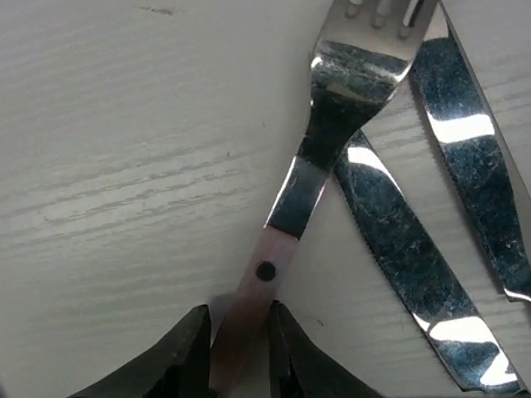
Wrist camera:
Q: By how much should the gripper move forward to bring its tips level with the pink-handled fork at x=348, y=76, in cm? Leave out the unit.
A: 4.1
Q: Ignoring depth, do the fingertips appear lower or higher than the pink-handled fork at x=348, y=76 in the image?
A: Lower.
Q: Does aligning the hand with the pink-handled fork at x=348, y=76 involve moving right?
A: Yes.
